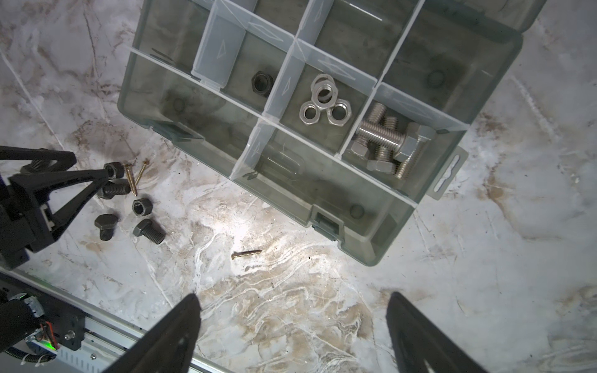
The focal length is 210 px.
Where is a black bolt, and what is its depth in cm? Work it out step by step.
Position in the image: (144, 229)
Edge pixels: (138, 224), (158, 244)
Size in pixels = sqrt((158 - 138)^2 + (244 - 224)^2) = 28 px
Real size: about 3.5 cm
Depth = focal length * real size / size in pixels = 210 * 3.5 / 28 = 26.2 cm
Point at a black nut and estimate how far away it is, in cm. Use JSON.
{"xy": [141, 205], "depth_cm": 27.5}
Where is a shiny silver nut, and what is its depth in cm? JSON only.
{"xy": [324, 87], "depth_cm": 19.7}
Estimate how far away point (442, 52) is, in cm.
19.3
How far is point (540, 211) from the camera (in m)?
0.199
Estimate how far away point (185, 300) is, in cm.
8.6
